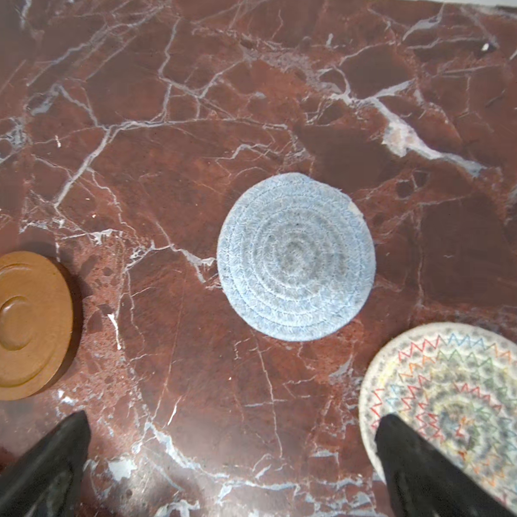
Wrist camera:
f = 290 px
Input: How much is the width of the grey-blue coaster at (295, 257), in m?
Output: 0.108
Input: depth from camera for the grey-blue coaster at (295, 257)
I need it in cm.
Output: 20.0
